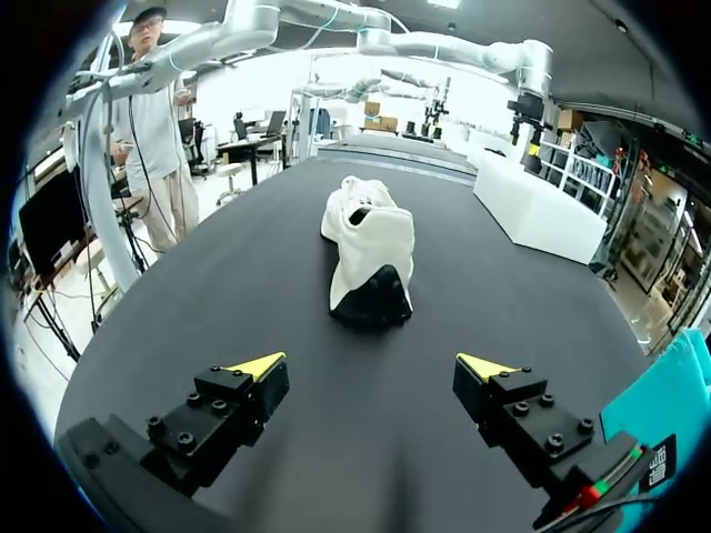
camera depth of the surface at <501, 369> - 8.2 centimeters
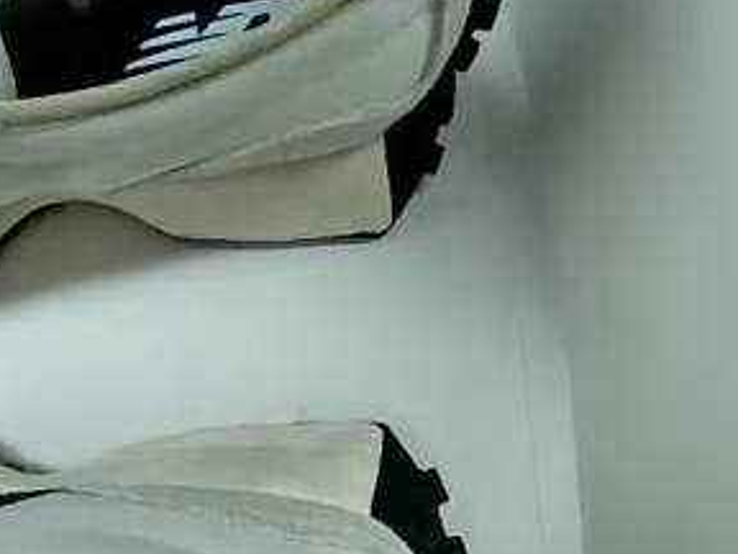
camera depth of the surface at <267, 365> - 15.8 centimeters
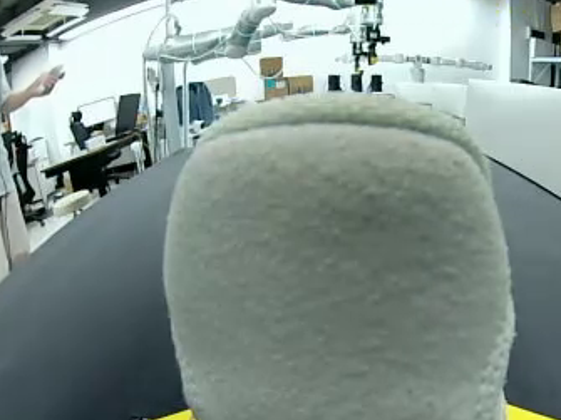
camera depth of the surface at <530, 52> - 356.7 centimeters
